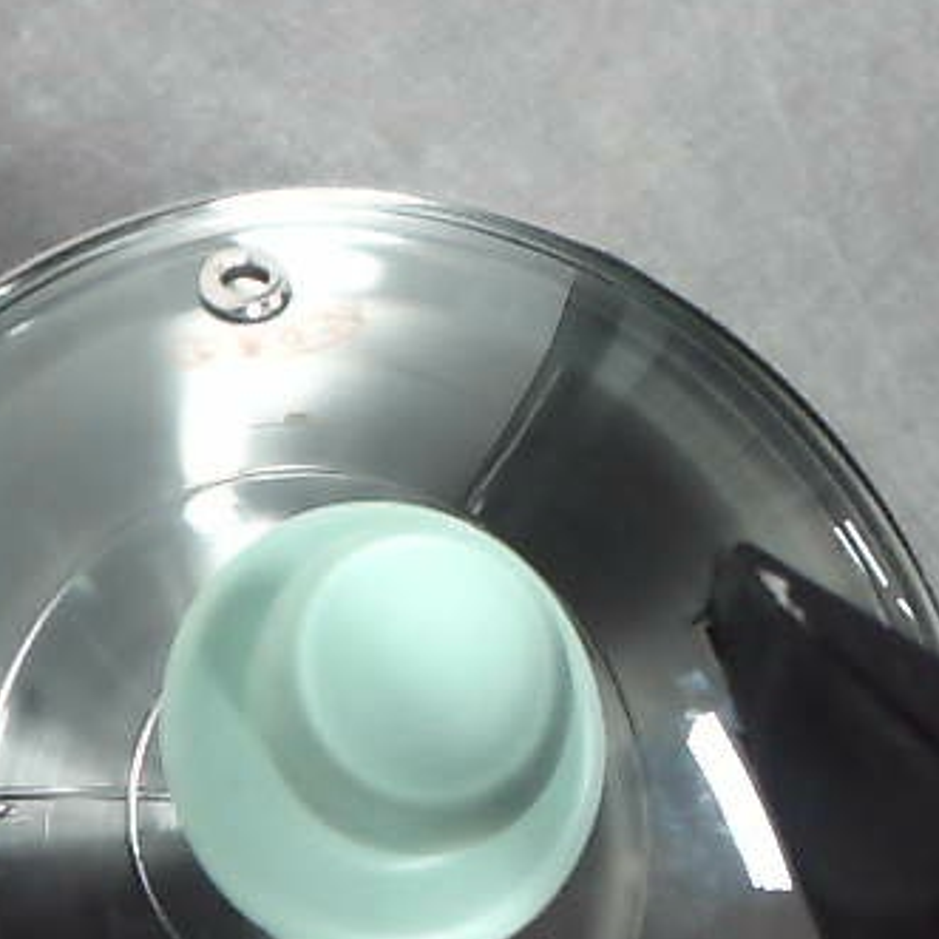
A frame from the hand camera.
How much more must the gripper move forward for its fingers to be level with the lid located at column 222, row 367? Use centimeters. A rough figure will do. Number only. -> 7
left or right to line up w/ the lid located at column 222, row 367? -> left
Work out whether, in its camera frame, the gripper shifts up or down to point straight at the small mint-green steamer located at column 381, row 727. -> down
